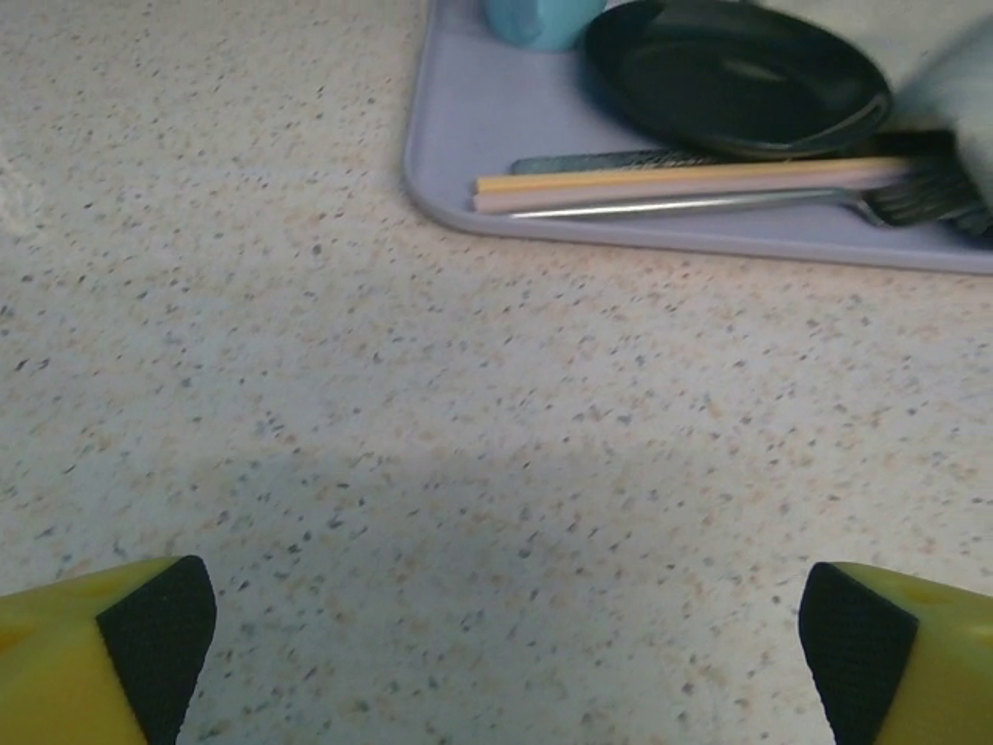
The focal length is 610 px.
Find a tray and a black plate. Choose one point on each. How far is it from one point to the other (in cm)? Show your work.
Tray: at (494, 104), depth ≈ 28.6 cm
Black plate: at (736, 78), depth ≈ 30.0 cm
Offset across the image ≈ 12.3 cm
Depth offset = 30.0 − 28.6 = 1.4 cm
Distance = √(offset across the image² + depth offset²) = √(12.3² + 1.4²) = 12.4 cm
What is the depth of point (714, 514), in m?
0.18
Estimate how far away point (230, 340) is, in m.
0.20
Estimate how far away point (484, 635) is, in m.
0.15
